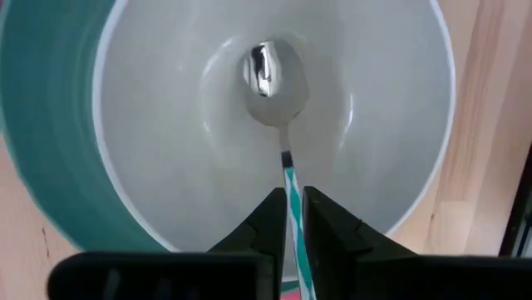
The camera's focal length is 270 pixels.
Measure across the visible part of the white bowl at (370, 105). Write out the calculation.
Physical size ≈ 14.8 cm
Edge pixels: (95, 125), (450, 125)
Size in pixels = 450 - 95 = 355 px
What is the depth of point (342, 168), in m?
0.169
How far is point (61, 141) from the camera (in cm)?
14.7
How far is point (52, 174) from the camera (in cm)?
14.5
